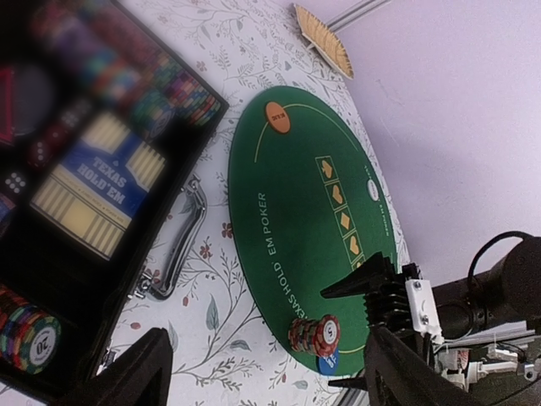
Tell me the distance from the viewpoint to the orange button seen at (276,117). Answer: about 39.5 centimeters
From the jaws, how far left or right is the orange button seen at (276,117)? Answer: right by 1.1 centimeters
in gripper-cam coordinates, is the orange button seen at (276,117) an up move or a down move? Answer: up
